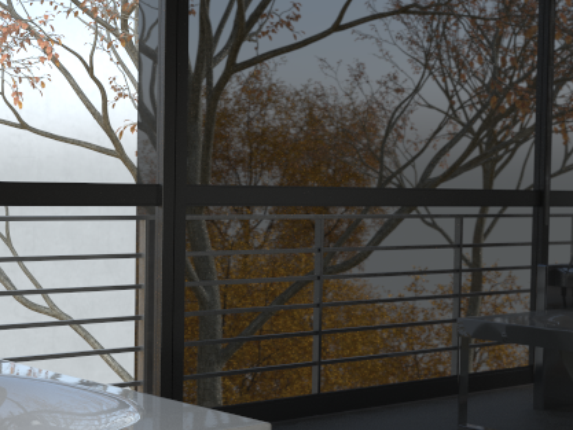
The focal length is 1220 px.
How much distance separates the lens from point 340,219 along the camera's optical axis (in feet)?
14.5

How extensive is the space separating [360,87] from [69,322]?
15.5 ft

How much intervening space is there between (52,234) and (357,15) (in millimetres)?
2899

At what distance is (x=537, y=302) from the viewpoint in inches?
150

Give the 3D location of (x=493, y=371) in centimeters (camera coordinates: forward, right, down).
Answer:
(393, 66, 50)

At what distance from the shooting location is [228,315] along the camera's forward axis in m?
4.87

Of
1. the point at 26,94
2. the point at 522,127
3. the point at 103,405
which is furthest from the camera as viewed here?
the point at 26,94

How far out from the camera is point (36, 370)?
368cm

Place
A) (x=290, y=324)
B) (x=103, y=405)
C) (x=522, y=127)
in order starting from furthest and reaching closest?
(x=290, y=324) → (x=522, y=127) → (x=103, y=405)

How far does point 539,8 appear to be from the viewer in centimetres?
381

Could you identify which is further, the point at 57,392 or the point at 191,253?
the point at 191,253

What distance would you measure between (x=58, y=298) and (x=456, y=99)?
3.30m

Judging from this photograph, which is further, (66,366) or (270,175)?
(66,366)

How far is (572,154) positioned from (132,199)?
6.44 feet

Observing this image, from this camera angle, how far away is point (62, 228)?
6682 millimetres

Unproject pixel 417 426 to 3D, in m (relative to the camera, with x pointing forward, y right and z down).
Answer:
(4.15, 0.44, 0.72)

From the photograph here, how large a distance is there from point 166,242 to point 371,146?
46.5 inches

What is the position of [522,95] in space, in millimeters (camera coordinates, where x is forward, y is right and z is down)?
(3847, 726, -368)

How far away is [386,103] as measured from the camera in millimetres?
4254

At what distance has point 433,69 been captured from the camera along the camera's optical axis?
4.10 meters

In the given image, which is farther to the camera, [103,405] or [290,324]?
[290,324]

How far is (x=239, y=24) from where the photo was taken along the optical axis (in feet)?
15.8

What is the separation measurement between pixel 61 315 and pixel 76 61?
13.8 m
